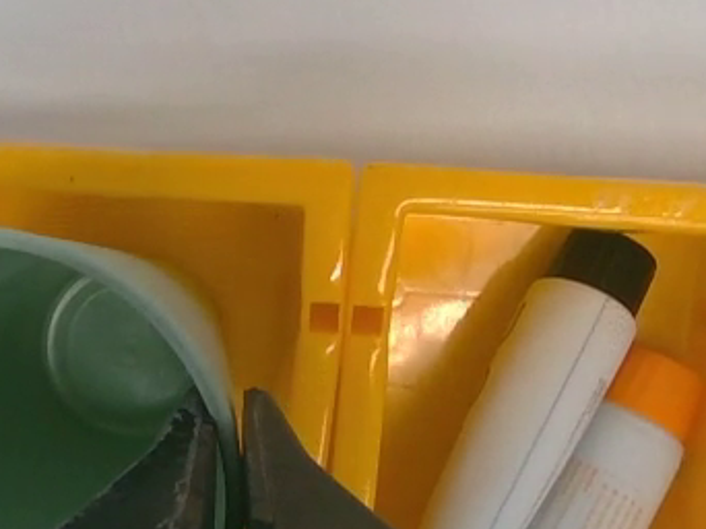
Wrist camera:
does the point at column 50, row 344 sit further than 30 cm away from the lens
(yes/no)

no

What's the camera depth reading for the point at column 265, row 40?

25.1 cm

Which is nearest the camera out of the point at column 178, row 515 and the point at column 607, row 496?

the point at column 178, row 515

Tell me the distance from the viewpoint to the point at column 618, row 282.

23.0 cm

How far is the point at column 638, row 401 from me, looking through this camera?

23.3 cm

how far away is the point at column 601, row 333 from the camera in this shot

22.5 cm

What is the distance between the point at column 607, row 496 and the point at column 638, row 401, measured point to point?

2.8 cm

